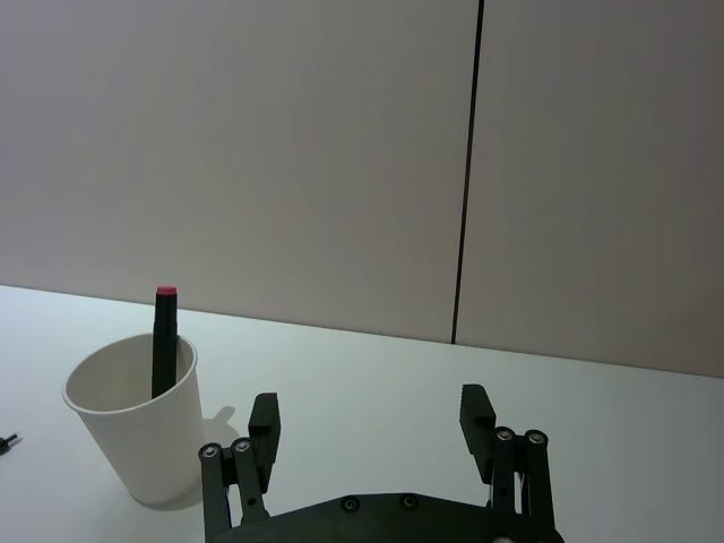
Work out how far the surface at (117, 199) is from the camera's viewpoint.
A. 55.7 centimetres
B. 21.5 centimetres
C. 34.6 centimetres
D. 13.4 centimetres
Answer: A
Which one is closer up, the surface at (57, 224) or the surface at (391, 167)?
A. the surface at (57, 224)
B. the surface at (391, 167)
Answer: B
Camera distance of the surface at (346, 131)?
A. 9.7 centimetres
B. 44.4 centimetres
C. 20.7 centimetres
Answer: B
Depth check: which is nearer the camera, the surface at (82, 412) or the surface at (295, 368)?
A. the surface at (82, 412)
B. the surface at (295, 368)
Answer: A
